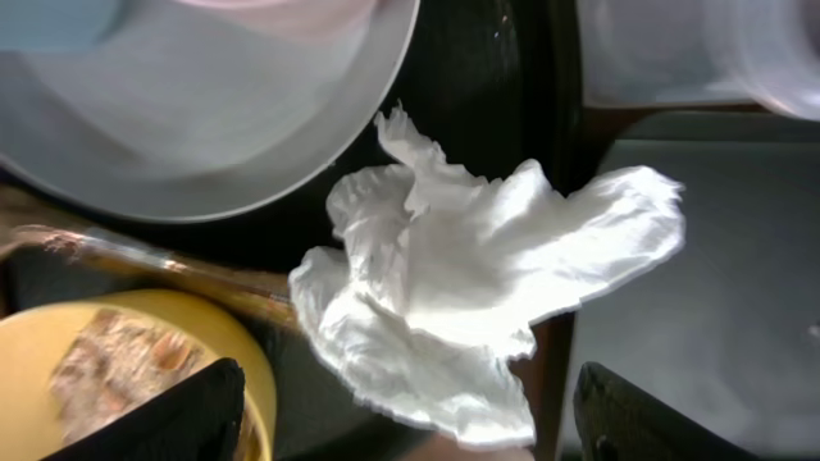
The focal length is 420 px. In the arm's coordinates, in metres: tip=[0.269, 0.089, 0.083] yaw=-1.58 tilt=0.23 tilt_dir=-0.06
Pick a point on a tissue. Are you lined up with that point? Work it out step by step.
Tissue: pixel (477, 255)
Where the gripper would land: (404, 321)
Offset right in the picture ≈ 0.022 m
Offset up in the picture ≈ 0.021 m
Picture right, in the arm's axes = (cos(yaw), sin(yaw)) = (cos(-1.58), sin(-1.58)) = (-0.009, -1.000)
Picture up, in the arm's axes = (-sin(yaw), cos(yaw)) = (1.000, -0.009)
Move = offset right × picture right + offset up × picture up = 0.022 × (-0.009, -1.000) + 0.021 × (1.000, -0.009) = (0.021, -0.022) m
Goal = tip + move = (0.269, 0.089) + (0.021, -0.022) = (0.290, 0.067) m
Length of the move = √(0.021² + (-0.022)²) = 0.030 m
Lined up (within 0.02 m)? 0.030 ≥ 0.02, so no
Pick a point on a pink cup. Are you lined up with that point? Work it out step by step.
Pink cup: pixel (309, 19)
Where the gripper would land: (404, 321)
Offset right in the picture ≈ -0.038 m
Offset up in the picture ≈ 0.101 m
Picture right, in the arm's axes = (cos(yaw), sin(yaw)) = (cos(-1.58), sin(-1.58)) = (-0.009, -1.000)
Picture up, in the arm's axes = (-sin(yaw), cos(yaw)) = (1.000, -0.009)
Move = offset right × picture right + offset up × picture up = -0.038 × (-0.009, -1.000) + 0.101 × (1.000, -0.009) = (0.101, 0.037) m
Goal = tip + move = (0.269, 0.089) + (0.101, 0.037) = (0.370, 0.126) m
Length of the move = √(0.101² + 0.037²) = 0.108 m
Lined up (within 0.02 m)? 0.108 ≥ 0.02, so no
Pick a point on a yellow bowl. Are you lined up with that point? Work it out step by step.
Yellow bowl: pixel (39, 332)
Where the gripper would land: (404, 321)
Offset right in the picture ≈ -0.137 m
Offset up in the picture ≈ -0.017 m
Picture right, in the arm's axes = (cos(yaw), sin(yaw)) = (cos(-1.58), sin(-1.58)) = (-0.009, -1.000)
Picture up, in the arm's axes = (-sin(yaw), cos(yaw)) = (1.000, -0.009)
Move = offset right × picture right + offset up × picture up = -0.137 × (-0.009, -1.000) + (-0.017) × (1.000, -0.009) = (-0.016, 0.137) m
Goal = tip + move = (0.269, 0.089) + (-0.016, 0.137) = (0.253, 0.226) m
Length of the move = √((-0.016)² + 0.137²) = 0.138 m
Lined up (within 0.02 m)? 0.138 ≥ 0.02, so no
